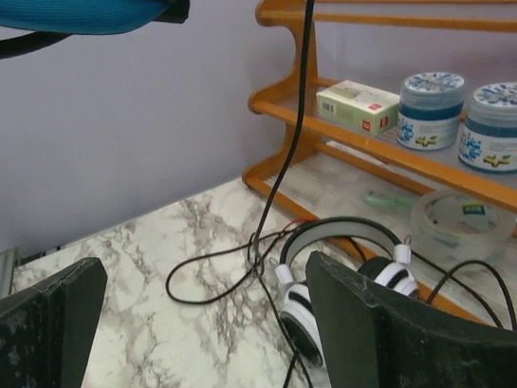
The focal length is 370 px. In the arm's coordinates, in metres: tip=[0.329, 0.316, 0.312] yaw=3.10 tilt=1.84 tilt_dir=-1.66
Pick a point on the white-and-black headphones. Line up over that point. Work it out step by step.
White-and-black headphones: at (389, 272)
Going straight down, the gripper lands: below the image
Gap right in the image ≈ 0.145 m
Gap up in the image ≈ 0.160 m
Image right, in the arm's axes = (cos(yaw), sin(yaw)) = (cos(3.10), sin(3.10)) = (-0.999, 0.042)
Image up, in the arm's axes = (-sin(yaw), cos(yaw)) = (-0.042, -0.999)
Move = gap right × image right + gap up × image up = 0.145 × (-0.999, 0.042) + 0.160 × (-0.042, -0.999) = (-0.152, -0.154) m
Goal = tip + move = (0.329, 0.316) + (-0.152, -0.154) = (0.177, 0.162) m
Length of the move = √((-0.152)² + (-0.154)²) = 0.216 m
Already lined up (within 0.02 m)? 0.216 ≥ 0.02, so no
